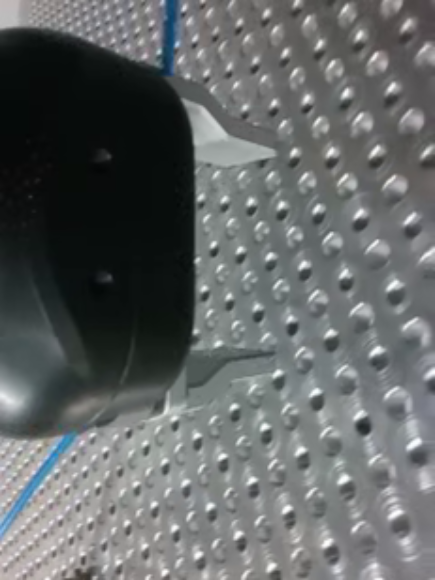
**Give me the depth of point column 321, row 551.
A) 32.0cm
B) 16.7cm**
B

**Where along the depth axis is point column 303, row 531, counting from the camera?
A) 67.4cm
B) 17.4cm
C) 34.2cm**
B

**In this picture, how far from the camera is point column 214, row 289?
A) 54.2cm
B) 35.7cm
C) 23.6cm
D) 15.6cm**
C

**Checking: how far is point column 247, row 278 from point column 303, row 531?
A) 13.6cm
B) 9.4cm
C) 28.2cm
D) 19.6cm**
B

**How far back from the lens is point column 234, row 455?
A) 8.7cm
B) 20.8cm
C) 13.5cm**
B

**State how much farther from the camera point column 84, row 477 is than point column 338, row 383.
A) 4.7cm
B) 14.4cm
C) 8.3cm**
B

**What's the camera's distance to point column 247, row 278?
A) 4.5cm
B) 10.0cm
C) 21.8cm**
C

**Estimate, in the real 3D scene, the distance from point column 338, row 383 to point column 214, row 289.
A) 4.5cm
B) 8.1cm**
B

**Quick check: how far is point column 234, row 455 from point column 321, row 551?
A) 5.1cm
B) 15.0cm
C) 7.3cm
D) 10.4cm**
A

